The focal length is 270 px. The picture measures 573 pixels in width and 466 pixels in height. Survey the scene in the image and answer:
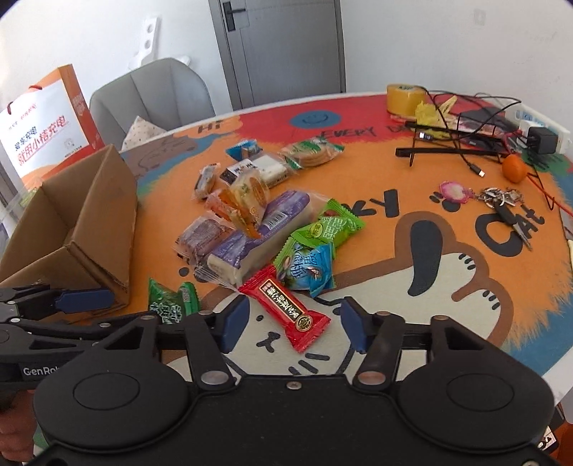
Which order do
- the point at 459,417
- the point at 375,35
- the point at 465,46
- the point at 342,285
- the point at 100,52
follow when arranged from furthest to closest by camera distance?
the point at 100,52 > the point at 375,35 > the point at 465,46 > the point at 342,285 > the point at 459,417

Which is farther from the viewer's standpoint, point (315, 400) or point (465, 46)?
point (465, 46)

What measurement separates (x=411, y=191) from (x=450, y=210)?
54 millimetres

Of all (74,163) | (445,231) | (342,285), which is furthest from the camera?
(74,163)

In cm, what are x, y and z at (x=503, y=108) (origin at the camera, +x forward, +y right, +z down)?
(43.4, 49.9, -30.3)

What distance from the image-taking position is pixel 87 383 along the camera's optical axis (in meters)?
0.04

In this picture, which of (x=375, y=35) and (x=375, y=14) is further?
(x=375, y=35)

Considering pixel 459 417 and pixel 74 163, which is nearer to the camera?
pixel 459 417

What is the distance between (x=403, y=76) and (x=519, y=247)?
3.667 ft

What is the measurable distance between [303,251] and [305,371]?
3.80 inches

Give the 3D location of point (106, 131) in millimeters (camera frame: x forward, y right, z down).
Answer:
(702, -646, -362)

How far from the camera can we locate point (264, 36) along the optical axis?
1449 millimetres

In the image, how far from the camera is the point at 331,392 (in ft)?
0.17

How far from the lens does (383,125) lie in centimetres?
41.9

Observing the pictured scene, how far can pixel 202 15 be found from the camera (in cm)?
124.4

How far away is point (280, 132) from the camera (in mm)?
436

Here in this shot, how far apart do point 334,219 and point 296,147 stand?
0.15 meters

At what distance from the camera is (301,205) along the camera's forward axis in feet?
0.83

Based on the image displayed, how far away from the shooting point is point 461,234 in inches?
9.51

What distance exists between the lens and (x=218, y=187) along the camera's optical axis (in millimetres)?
341

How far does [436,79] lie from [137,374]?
3.691 ft

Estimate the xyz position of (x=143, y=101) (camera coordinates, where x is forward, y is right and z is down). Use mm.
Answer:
(792, -564, -505)

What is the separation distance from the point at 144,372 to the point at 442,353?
79 mm
